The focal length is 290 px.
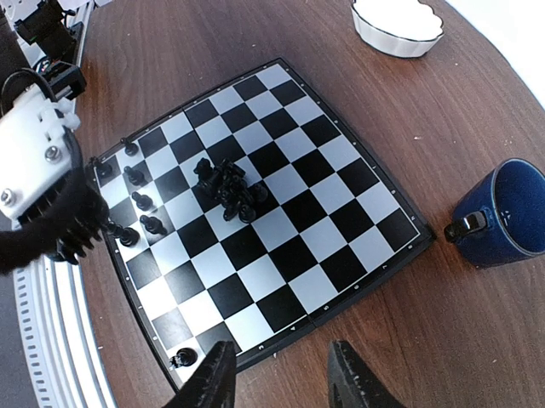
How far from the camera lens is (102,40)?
0.414m

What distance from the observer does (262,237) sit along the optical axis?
0.255 metres

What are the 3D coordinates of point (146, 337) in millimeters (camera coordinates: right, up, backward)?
(-120, -126, -228)

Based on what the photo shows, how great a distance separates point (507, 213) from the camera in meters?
0.240

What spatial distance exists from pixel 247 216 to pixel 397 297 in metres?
0.159

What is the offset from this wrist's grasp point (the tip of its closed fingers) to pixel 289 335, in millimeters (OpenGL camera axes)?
(9, -58, -134)

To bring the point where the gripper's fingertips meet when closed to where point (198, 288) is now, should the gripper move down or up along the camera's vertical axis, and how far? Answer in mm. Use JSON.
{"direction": "down", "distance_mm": 22}

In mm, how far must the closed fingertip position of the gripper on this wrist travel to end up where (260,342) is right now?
148

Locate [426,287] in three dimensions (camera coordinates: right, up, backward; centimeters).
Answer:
(14.4, -8.3, -24.6)

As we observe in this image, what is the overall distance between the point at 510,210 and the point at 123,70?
54.6 cm

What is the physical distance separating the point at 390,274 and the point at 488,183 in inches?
4.65

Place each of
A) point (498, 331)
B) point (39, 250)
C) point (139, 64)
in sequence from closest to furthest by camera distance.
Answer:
point (39, 250) < point (498, 331) < point (139, 64)

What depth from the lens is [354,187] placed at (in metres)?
0.267

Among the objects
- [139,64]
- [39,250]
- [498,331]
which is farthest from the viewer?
[139,64]

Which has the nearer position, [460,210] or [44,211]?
[44,211]

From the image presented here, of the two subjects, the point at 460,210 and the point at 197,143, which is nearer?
the point at 460,210

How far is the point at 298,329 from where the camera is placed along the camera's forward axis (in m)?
0.227

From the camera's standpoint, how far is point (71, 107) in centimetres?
9.9

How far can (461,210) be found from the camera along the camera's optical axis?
0.803 feet

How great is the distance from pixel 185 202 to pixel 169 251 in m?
0.049

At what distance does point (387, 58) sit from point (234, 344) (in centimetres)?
39.4

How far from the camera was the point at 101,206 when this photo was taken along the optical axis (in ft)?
0.322

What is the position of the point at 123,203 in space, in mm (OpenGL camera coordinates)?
(-162, -2, -275)

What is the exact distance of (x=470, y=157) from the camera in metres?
0.291

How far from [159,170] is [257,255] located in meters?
0.138

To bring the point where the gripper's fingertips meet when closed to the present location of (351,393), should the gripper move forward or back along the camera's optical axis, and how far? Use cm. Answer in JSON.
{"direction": "back", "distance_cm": 2.7}

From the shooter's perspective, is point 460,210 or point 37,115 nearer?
point 37,115
